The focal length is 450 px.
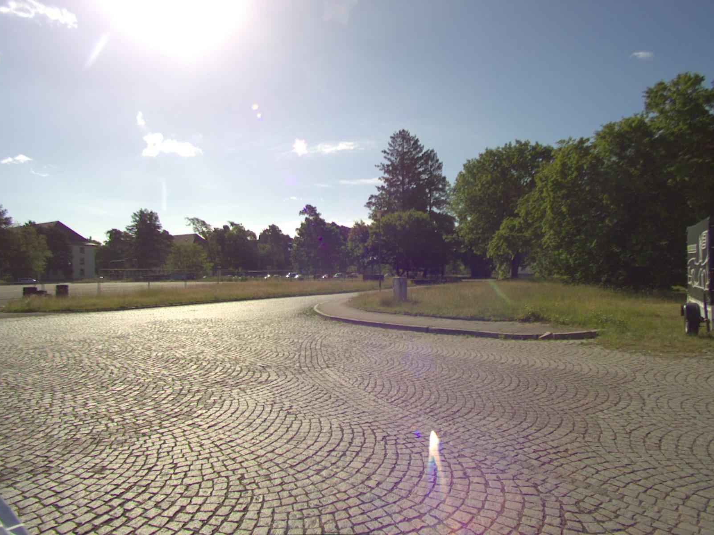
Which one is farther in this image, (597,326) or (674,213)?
(674,213)

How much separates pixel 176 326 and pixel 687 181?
24662mm

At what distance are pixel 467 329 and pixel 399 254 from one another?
57532mm

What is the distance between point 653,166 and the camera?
25.8 metres

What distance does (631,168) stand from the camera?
2516cm

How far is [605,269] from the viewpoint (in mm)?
26425

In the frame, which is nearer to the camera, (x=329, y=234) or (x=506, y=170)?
(x=506, y=170)

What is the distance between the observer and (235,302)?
28.6 metres

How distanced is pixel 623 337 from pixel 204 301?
2294 cm

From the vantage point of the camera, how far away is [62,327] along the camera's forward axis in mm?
13749

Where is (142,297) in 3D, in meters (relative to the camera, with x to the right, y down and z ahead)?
(-13.35, 1.83, 26.99)

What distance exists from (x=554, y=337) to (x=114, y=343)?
9826mm

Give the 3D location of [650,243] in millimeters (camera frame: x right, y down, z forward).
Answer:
(14616, -1163, 23073)

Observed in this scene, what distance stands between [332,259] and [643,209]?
5533 centimetres

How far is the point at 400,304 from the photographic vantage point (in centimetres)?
1616

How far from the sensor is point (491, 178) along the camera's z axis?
5845 centimetres

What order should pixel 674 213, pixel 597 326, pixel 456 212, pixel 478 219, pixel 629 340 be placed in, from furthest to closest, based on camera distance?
pixel 456 212, pixel 478 219, pixel 674 213, pixel 597 326, pixel 629 340

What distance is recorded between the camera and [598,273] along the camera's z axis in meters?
26.6

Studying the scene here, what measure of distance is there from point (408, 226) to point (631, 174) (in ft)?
135

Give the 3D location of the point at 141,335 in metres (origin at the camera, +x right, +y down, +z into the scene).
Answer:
(-5.59, 1.73, 11.26)

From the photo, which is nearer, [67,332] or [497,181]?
[67,332]

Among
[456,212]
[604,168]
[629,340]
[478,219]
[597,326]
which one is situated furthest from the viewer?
[456,212]

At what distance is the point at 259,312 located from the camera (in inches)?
791
